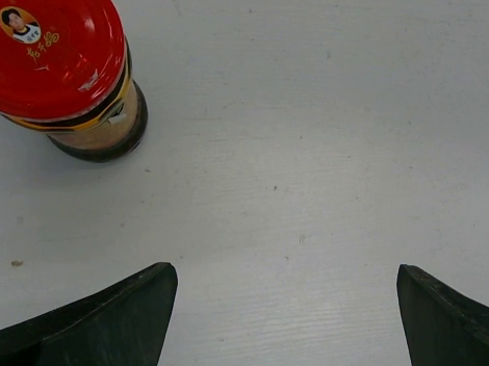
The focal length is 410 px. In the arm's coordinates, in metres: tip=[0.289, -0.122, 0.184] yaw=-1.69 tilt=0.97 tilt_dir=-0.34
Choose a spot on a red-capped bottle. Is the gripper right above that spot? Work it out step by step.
Red-capped bottle: pixel (51, 49)
Where the gripper would land: (226, 259)
Offset right in the image ≈ -0.086 m
Offset up in the image ≈ 0.087 m
Image right, in the arm's axes = (cos(yaw), sin(yaw)) = (cos(-1.69), sin(-1.69)) = (-0.119, -0.993)
Image up, in the arm's axes = (-sin(yaw), cos(yaw)) = (0.993, -0.119)
Move = offset right * image right + offset up * image up = -0.086 * (-0.119, -0.993) + 0.087 * (0.993, -0.119) = (0.097, 0.075) m
New position = tip + move = (0.289, -0.122) + (0.097, 0.075) = (0.386, -0.047) m
Distance to move = sqrt(0.097^2 + 0.075^2) = 0.123 m
Lined up (within 0.02 m)? 0.123 >= 0.02, so no
